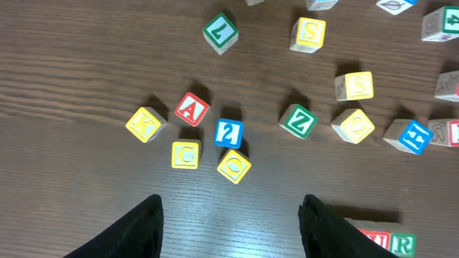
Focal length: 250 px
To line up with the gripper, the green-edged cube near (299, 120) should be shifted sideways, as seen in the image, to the left.
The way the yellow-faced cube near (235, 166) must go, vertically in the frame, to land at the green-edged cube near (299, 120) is up.
